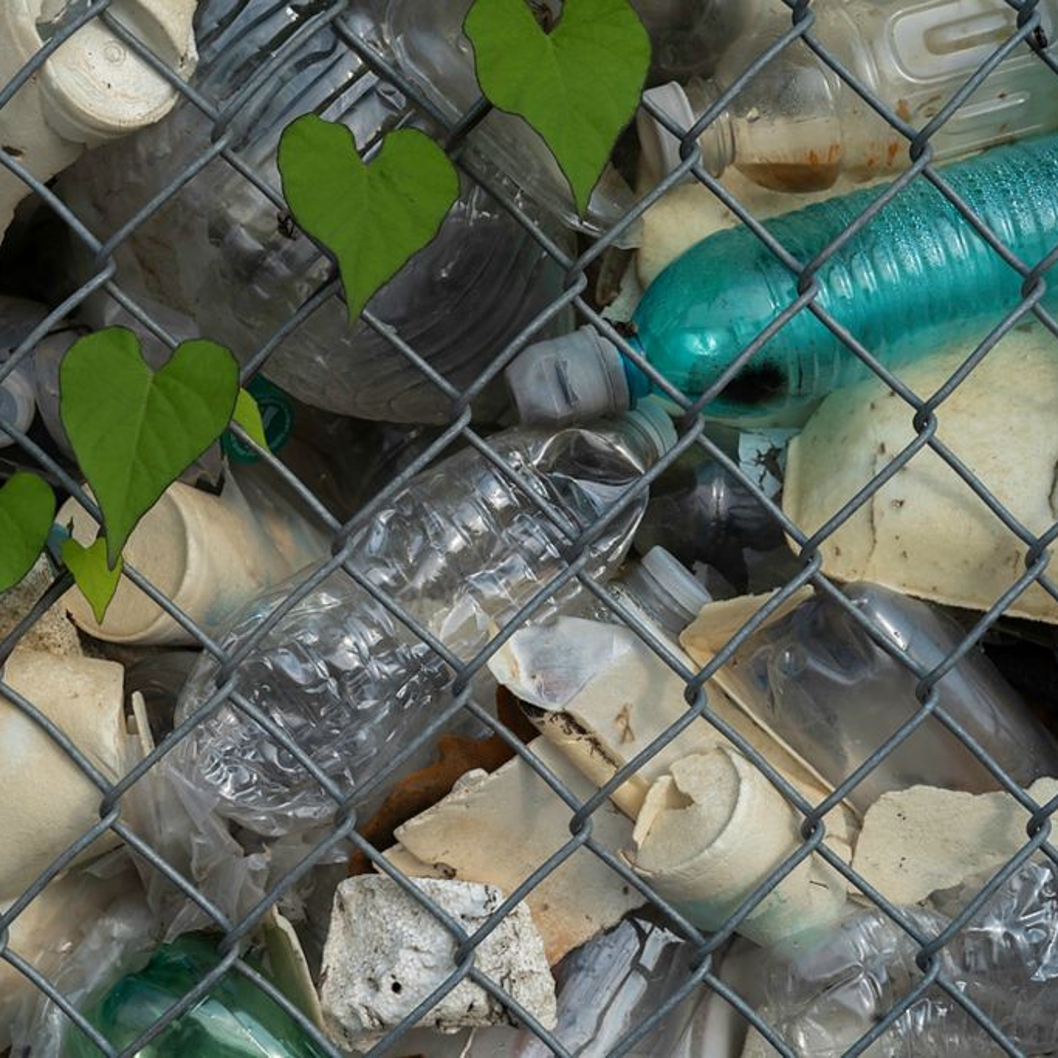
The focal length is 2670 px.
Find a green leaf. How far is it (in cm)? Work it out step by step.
Position in the image: (140, 419)
Edges: (110, 566), (183, 343)
Size in the image = sqrt((183 - 110)^2 + (566 - 343)^2) = 235 px
Actual size: about 6.1 cm
Distance = focal length * actual size / size in the image = 2670 * 6.1 / 235 = 69.3 cm
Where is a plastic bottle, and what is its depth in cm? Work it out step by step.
Position in the image: (372, 652)
Edges: (158, 838), (652, 409)
Size in the image = sqrt((652 - 158)^2 + (838 - 409)^2) = 654 px
Actual size: about 22.0 cm
Distance = focal length * actual size / size in the image = 2670 * 22.0 / 654 = 89.8 cm
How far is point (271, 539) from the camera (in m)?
0.907
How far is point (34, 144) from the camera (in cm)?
82.7
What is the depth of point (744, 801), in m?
0.817
